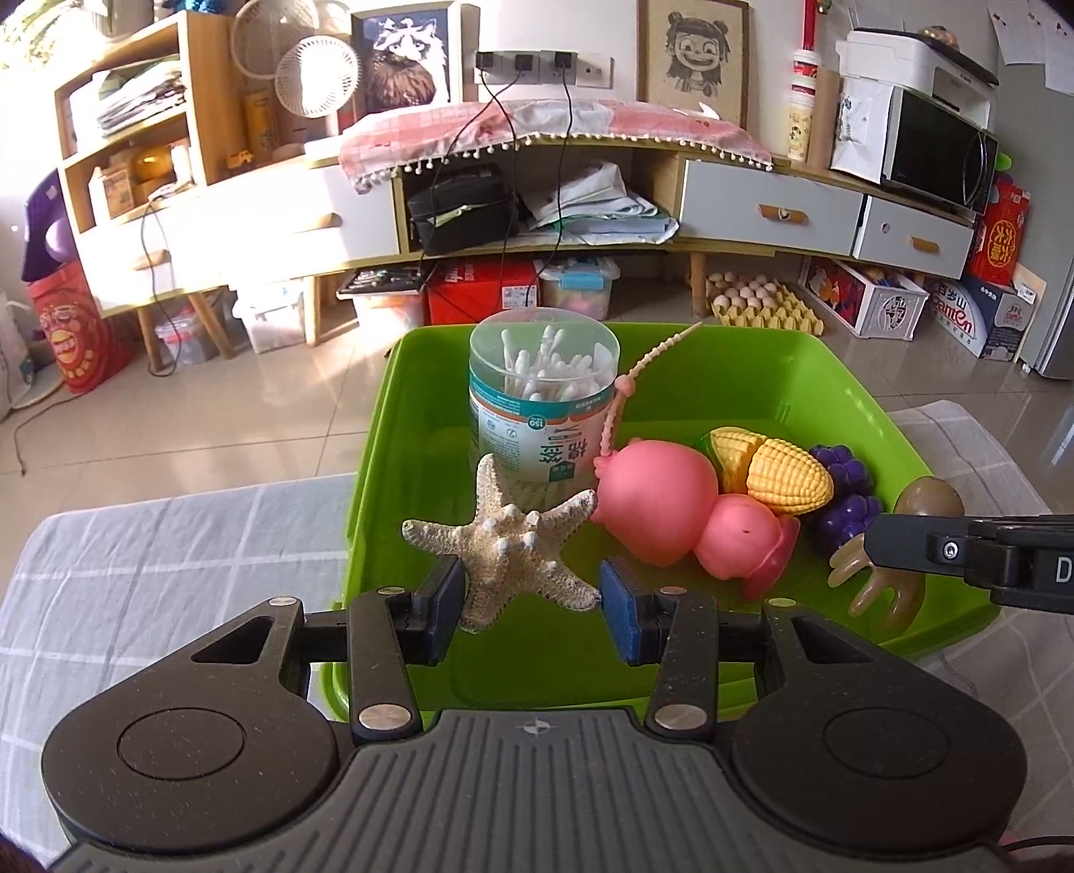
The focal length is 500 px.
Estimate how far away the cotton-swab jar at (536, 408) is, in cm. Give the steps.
Physical span: about 5.9 cm
Edges: (471, 407), (606, 410)
Span in the image = sqrt((606 - 471)^2 + (410 - 407)^2) = 135 px
Depth = focal length * physical span / span in the image = 500 * 5.9 / 135 = 21.9 cm
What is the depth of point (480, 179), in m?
0.832
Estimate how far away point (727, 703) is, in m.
0.117
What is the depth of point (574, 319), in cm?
23.4
